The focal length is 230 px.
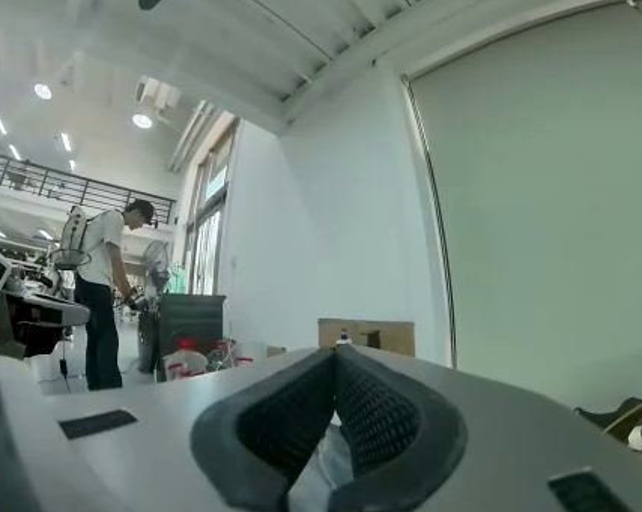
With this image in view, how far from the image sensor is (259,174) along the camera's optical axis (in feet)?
7.284

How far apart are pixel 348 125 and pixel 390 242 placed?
2.903ft

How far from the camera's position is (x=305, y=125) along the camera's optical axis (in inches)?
68.01

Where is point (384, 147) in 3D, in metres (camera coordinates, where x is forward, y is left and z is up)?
(1.163, -0.354, 0.611)

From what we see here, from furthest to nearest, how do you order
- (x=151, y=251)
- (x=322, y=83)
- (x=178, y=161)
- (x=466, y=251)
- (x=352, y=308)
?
(x=178, y=161) → (x=151, y=251) → (x=322, y=83) → (x=352, y=308) → (x=466, y=251)

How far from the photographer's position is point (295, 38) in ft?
3.997

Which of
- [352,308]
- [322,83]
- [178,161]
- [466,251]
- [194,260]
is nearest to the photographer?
[466,251]

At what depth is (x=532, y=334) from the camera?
2.365 ft

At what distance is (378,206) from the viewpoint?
1.164 metres

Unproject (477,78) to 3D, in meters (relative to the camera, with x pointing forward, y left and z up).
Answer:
(0.900, -0.894, 1.010)

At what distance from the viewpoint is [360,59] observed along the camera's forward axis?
1256mm

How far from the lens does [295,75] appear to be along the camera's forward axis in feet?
5.208

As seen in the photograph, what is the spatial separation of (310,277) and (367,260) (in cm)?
45.6

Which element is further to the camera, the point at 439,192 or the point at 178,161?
the point at 178,161

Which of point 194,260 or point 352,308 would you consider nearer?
point 352,308

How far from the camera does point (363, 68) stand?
1.308 meters

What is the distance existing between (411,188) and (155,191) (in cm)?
638.9

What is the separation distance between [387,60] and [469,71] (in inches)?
21.51

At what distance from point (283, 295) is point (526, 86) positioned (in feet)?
6.651

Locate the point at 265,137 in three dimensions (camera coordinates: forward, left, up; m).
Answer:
(2.248, 0.623, 1.279)

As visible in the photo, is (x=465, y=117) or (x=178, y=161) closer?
(x=465, y=117)

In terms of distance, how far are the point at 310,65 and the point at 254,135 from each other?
4.044 feet

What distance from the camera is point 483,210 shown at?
3.015 ft
